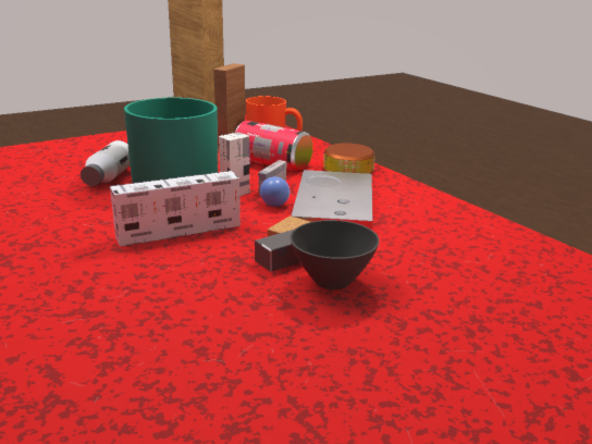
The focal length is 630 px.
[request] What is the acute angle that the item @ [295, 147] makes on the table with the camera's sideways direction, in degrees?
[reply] 32
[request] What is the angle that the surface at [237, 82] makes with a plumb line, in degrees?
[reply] 0
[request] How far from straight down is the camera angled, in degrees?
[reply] 66
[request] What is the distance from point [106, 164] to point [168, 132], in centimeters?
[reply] 12.7
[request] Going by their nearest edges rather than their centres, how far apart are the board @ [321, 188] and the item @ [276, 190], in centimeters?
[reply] 1.0
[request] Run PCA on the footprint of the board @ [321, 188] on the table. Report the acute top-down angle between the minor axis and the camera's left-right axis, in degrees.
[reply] 5
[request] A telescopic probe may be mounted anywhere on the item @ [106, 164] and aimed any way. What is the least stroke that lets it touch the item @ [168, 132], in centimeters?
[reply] 1.8
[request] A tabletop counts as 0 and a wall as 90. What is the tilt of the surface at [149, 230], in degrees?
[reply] 90
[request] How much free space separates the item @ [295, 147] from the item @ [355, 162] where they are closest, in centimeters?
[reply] 1.9
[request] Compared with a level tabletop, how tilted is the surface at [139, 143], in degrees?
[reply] 89
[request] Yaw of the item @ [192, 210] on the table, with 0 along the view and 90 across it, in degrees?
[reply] 64
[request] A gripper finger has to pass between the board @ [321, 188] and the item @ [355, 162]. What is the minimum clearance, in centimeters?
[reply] 0.8
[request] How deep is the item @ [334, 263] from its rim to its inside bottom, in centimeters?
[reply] 4.5
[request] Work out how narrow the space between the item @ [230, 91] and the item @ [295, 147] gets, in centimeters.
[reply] 4.9
